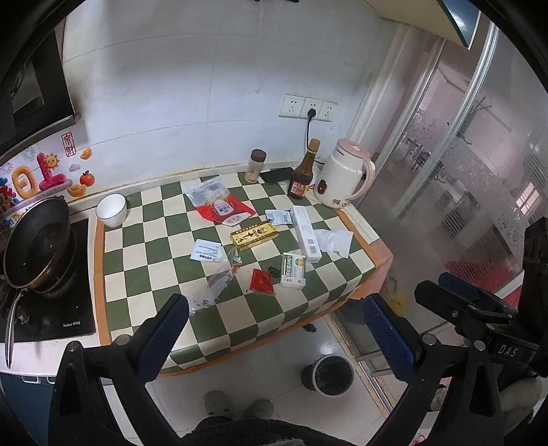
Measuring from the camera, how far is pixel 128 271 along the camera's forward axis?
0.45m

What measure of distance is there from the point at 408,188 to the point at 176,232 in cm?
85.2

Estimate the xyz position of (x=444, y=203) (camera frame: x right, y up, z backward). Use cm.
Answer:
(63.2, 10.5, -58.6)

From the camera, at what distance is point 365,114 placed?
69.8cm

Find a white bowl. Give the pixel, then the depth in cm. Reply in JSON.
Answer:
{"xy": [111, 209], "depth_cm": 51.2}

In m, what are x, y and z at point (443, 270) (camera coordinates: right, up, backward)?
(0.669, -0.151, -0.622)

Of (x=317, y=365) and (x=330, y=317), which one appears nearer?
(x=317, y=365)

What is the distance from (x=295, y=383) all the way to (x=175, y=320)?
1.23m

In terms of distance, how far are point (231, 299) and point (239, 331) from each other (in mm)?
81

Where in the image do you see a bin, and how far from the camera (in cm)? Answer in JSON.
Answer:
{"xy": [328, 376], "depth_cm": 95.0}

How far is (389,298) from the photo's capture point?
87.5 centimetres

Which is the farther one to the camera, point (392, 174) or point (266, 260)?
point (392, 174)

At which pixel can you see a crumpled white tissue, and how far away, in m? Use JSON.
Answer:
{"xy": [334, 241], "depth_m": 0.660}

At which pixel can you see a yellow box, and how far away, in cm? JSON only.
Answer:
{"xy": [254, 235], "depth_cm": 60.9}

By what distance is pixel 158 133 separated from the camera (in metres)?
0.51

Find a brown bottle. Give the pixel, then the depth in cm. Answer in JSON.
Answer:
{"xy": [303, 176], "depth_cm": 70.9}

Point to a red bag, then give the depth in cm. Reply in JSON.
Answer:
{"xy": [226, 210], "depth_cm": 65.1}

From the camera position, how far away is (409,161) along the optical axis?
0.67 meters

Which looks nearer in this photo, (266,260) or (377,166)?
(266,260)

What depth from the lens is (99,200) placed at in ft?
1.70

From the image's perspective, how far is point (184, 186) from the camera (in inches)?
26.44

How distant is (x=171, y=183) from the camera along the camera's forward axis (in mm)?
667

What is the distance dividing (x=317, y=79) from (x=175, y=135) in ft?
1.69
